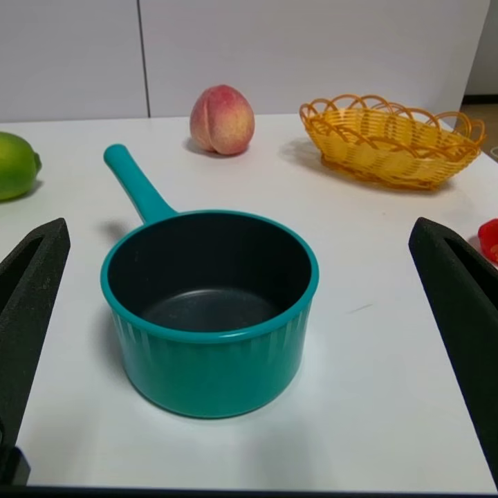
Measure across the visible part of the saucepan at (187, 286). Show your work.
Real size ≈ 11.6 cm
Opposite edges: (137, 389), (225, 211)
Size in pixels = √((225 - 137)² + (389 - 211)²) = 199 px
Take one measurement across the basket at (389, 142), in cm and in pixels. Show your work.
Real size ≈ 15.4 cm
Opposite edges: (303, 125), (473, 159)
Size in pixels = √((473 - 303)² + (159 - 125)²) = 173 px
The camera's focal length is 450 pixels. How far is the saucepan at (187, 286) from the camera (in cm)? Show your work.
Depth = focal length × real size / size in pixels = 450 × 11.6 / 199 = 26.2 cm
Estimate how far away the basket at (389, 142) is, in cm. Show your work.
Depth = focal length × real size / size in pixels = 450 × 15.4 / 173 = 40.1 cm
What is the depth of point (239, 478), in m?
0.21
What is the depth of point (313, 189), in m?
0.43
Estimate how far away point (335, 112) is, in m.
0.47
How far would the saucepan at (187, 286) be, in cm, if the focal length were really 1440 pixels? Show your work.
Depth = focal length × real size / size in pixels = 1440 × 11.6 / 199 = 83.9 cm
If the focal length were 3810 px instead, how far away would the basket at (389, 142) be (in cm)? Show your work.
Depth = focal length × real size / size in pixels = 3810 × 15.4 / 173 = 339.2 cm
